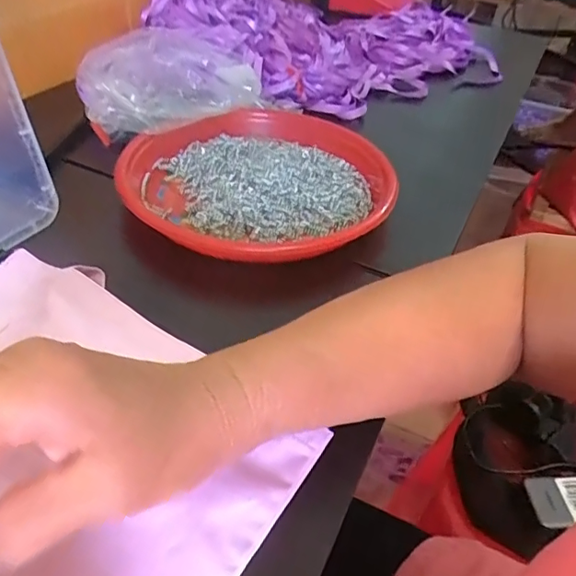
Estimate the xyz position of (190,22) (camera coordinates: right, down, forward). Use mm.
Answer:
(-127, -343, 694)

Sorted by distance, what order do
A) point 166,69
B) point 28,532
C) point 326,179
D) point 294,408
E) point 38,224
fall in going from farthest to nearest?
point 166,69 > point 326,179 > point 38,224 > point 294,408 > point 28,532

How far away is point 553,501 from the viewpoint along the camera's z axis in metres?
0.54

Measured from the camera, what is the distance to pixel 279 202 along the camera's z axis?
44.9 centimetres

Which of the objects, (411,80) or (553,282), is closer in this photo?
(553,282)

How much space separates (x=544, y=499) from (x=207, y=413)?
464mm

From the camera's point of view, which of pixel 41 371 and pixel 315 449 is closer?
pixel 41 371

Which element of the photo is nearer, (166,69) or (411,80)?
(166,69)

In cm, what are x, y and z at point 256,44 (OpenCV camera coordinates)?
(-3.8, -28.8, 63.6)

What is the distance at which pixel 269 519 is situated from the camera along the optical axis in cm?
26.1

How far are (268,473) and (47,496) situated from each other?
0.398 feet

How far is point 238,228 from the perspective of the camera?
0.43m

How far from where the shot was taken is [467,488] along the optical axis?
1.869 ft

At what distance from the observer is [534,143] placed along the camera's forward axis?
1955 mm

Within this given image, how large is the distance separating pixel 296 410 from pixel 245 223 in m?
0.22

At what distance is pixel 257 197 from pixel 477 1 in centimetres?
117.9

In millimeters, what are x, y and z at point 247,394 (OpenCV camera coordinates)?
(-17, 46, 230)

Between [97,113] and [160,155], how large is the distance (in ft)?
0.23

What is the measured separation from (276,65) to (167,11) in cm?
19.7

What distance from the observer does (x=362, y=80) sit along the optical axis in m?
0.66

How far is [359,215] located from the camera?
0.46 m

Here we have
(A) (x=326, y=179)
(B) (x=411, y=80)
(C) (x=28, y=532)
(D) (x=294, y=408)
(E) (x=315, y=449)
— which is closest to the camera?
(C) (x=28, y=532)

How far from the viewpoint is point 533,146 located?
6.511 feet
